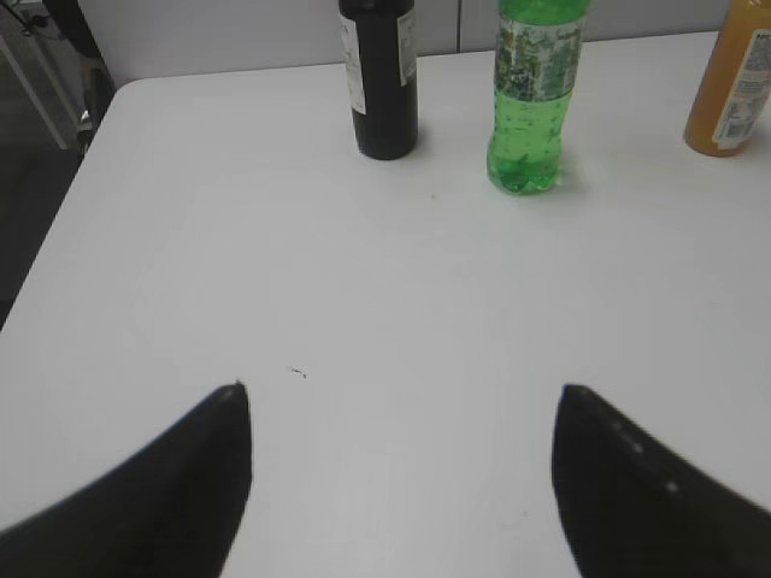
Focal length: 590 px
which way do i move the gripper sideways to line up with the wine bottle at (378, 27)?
left
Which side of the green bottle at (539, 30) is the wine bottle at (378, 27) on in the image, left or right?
left
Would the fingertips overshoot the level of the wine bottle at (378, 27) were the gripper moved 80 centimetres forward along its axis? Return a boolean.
true
